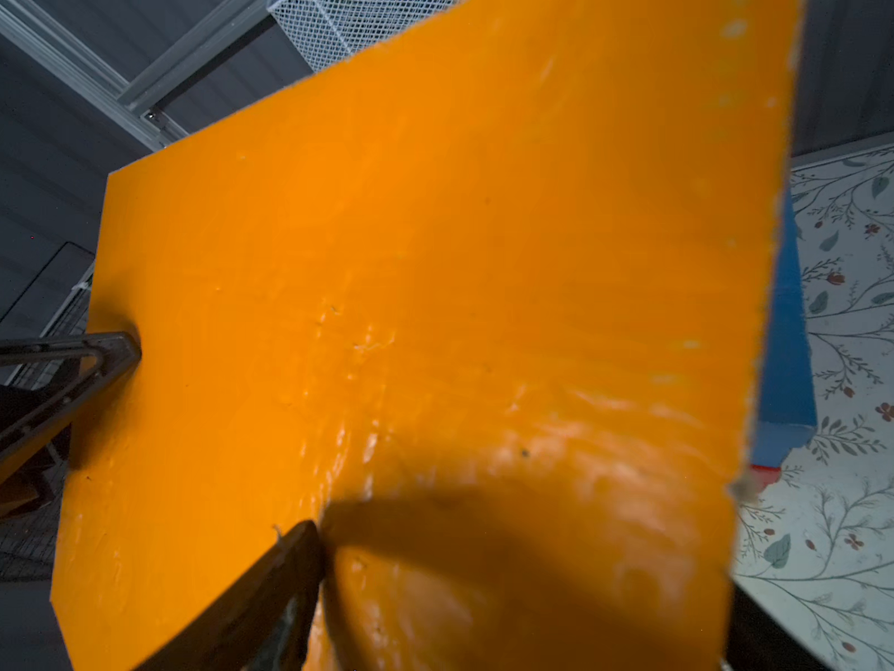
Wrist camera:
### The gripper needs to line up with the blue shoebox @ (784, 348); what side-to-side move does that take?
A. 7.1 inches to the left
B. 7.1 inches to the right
B

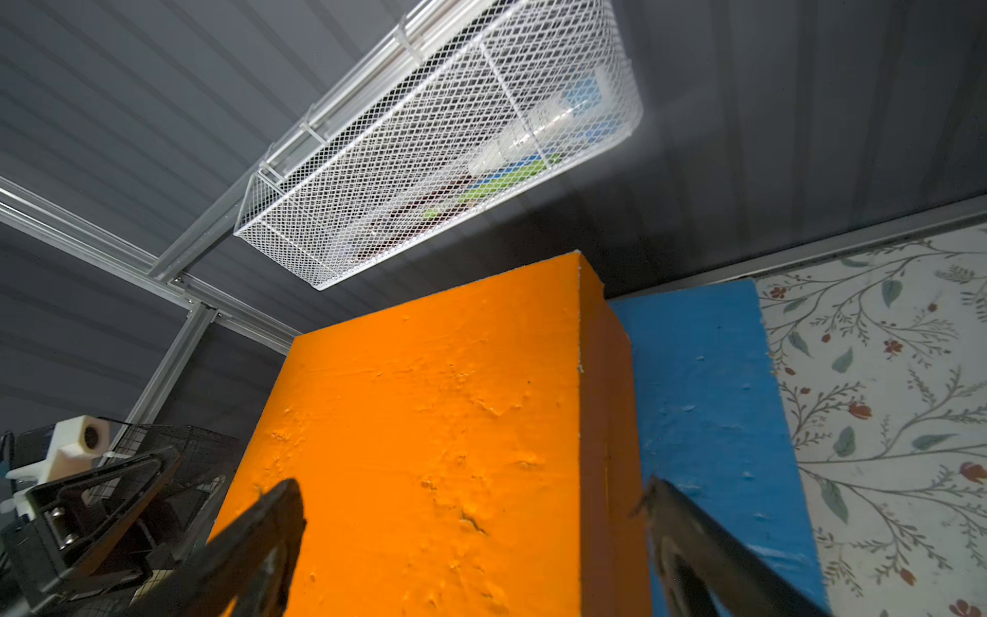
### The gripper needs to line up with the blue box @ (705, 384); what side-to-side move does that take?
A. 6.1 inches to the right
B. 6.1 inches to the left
A

